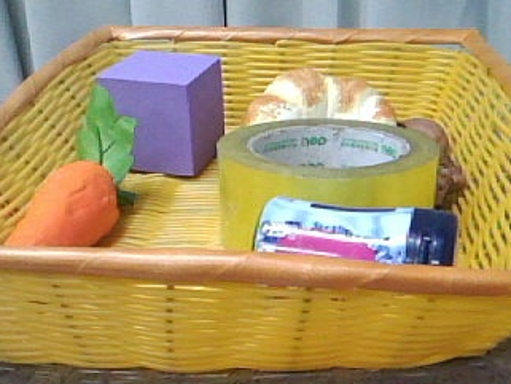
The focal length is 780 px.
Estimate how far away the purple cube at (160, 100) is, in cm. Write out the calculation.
Physical size ≈ 8.1 cm
Edge pixels: (160, 51), (160, 172)
Size in the image = 172 - 51 = 121 px
Distance from the camera = focal length * physical size / size in the image = 780 * 8.1 / 121 = 52.2 cm
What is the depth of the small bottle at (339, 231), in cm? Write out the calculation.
Physical size ≈ 7.6 cm
Edge pixels: (257, 225), (456, 240)
Size in the image = sqrt((456 - 257)^2 + (240 - 225)^2) = 200 px
Distance from the camera = focal length * physical size / size in the image = 780 * 7.6 / 200 = 29.6 cm
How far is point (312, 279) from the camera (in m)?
0.24
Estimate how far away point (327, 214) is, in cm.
31.2
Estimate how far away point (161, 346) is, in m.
0.28
